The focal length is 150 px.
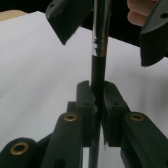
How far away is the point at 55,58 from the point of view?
12.89 inches

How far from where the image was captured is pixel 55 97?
24.1 cm

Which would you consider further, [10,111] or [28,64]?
[28,64]

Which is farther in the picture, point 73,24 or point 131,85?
point 131,85

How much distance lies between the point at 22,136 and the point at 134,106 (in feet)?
0.602

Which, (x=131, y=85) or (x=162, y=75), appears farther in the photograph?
(x=162, y=75)

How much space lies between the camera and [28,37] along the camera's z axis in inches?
14.74

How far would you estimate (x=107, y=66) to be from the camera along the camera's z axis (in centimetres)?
34.6

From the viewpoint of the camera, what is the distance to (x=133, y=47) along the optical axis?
1.485 ft

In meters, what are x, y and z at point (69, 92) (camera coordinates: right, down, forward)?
(-0.024, 0.015, 0.256)

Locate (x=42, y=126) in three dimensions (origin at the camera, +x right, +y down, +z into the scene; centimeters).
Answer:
(-5.5, 5.6, 19.8)

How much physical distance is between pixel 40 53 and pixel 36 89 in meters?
0.113

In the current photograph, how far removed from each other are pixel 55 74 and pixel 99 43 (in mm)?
224

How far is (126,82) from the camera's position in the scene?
313 millimetres

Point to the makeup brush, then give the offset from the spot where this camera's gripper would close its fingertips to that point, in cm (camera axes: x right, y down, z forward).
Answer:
(99, 42), offset (0.0, -2.6, -4.5)

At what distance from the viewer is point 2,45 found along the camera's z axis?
1.056ft

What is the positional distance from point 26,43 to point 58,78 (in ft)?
0.466

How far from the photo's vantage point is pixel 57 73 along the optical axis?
0.289 m
